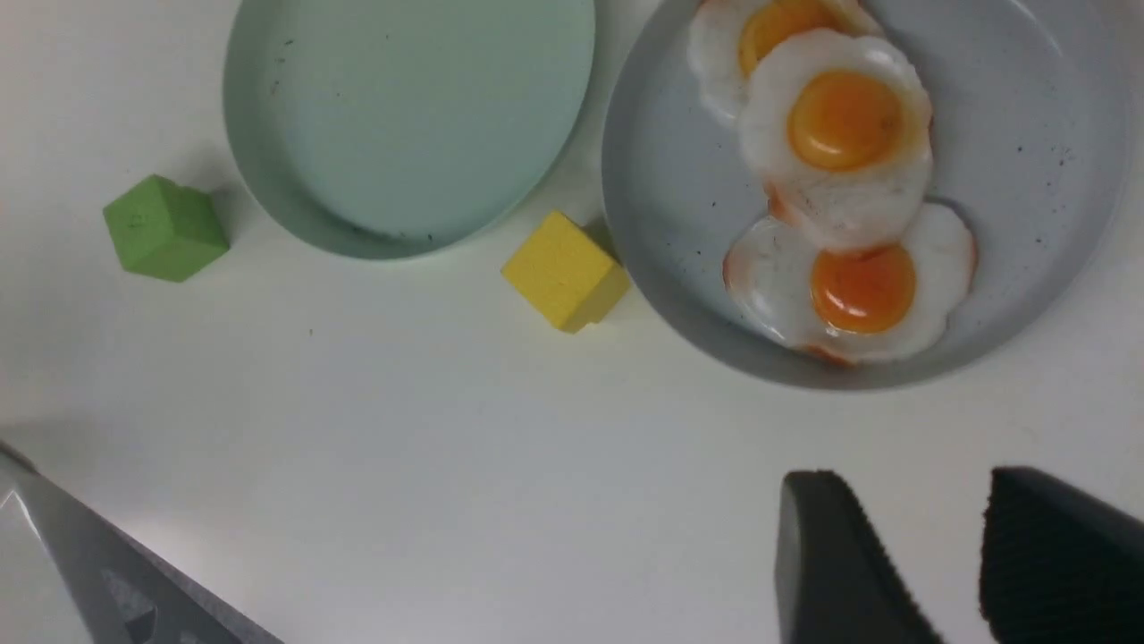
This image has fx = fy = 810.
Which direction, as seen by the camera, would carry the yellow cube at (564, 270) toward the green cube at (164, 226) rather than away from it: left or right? Left.
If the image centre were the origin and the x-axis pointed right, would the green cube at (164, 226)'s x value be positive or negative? Negative.
